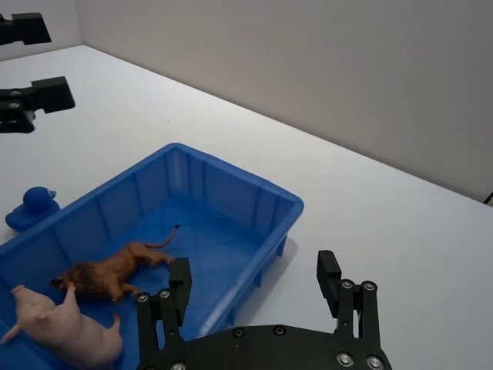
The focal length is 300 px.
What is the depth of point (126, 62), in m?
0.695
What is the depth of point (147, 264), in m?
0.304
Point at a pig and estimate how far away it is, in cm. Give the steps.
Pixel: (88, 346)
Edge pixels: (16, 306), (121, 341)
Size in pixels = sqrt((121 - 16)^2 + (341 - 306)^2) = 111 px
Real size ≈ 7.8 cm
Depth = focal length * real size / size in pixels = 300 * 7.8 / 111 = 21.1 cm
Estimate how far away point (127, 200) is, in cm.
31.7
